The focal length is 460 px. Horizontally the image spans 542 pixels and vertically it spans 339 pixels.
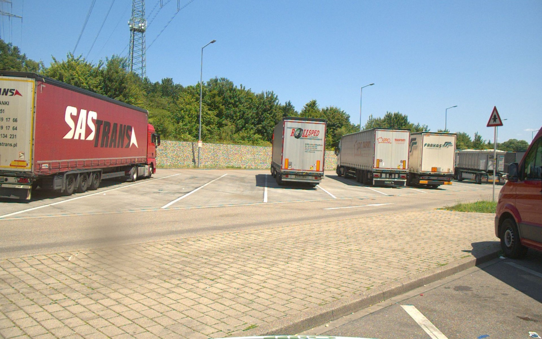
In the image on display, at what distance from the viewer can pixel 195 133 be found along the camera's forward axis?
51209mm

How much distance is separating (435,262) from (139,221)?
7.59 m

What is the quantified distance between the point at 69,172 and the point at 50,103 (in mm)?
3214

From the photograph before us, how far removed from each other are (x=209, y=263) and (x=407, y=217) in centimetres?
793

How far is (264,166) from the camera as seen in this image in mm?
55644

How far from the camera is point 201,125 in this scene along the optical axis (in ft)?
170

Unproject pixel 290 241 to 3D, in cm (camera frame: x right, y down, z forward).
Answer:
(27, 130, 835)

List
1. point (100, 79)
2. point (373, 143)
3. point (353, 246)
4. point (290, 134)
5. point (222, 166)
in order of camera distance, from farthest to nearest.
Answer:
point (222, 166), point (100, 79), point (373, 143), point (290, 134), point (353, 246)

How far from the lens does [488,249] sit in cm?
834

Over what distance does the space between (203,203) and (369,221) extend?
779cm

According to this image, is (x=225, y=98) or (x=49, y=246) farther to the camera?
(x=225, y=98)

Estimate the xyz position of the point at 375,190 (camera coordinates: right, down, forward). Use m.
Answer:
(6.29, 1.41, 28.82)

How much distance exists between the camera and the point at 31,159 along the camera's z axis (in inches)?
579

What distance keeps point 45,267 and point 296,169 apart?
21232 millimetres

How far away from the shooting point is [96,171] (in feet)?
66.1

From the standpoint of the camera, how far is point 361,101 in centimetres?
6929

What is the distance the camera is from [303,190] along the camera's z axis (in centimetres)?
2623

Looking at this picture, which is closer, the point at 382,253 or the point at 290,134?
the point at 382,253

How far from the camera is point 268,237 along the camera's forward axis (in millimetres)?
8729

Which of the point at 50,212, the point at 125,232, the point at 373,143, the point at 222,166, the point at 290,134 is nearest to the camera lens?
the point at 125,232

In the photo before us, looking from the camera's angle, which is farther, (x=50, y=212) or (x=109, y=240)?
(x=50, y=212)

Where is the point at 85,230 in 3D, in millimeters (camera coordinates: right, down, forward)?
(-4198, 1343, 10093)

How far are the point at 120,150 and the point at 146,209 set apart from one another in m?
8.96
